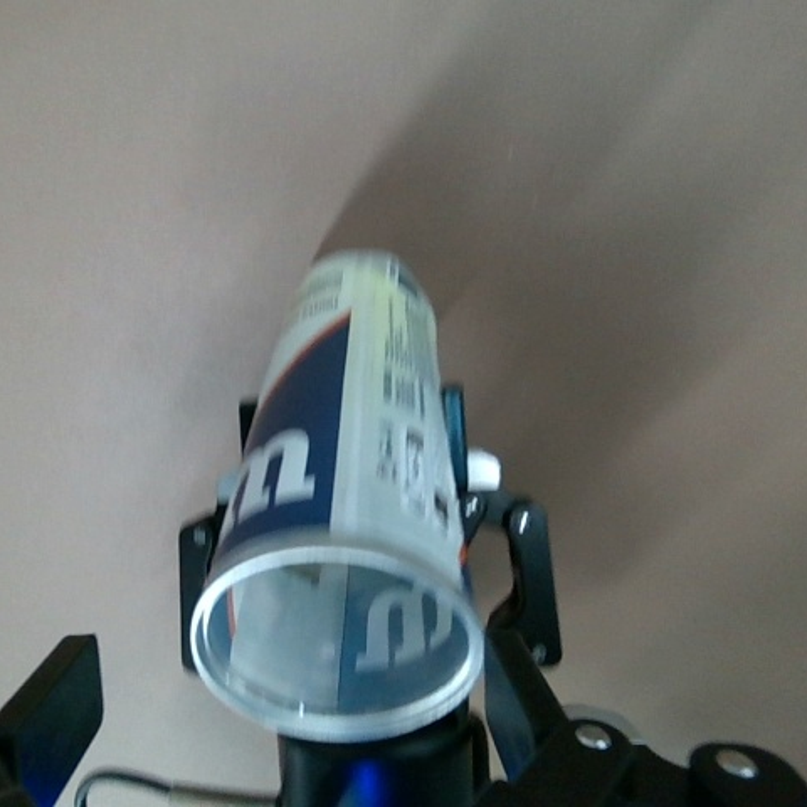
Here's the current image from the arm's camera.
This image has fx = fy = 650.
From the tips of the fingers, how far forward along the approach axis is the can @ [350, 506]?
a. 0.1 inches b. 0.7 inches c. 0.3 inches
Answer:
b
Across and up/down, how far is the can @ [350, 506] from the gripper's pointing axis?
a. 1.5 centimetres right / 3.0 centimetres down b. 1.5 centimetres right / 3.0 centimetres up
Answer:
b
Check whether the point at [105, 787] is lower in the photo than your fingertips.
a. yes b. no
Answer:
a
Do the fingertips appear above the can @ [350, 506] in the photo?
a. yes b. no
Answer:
b
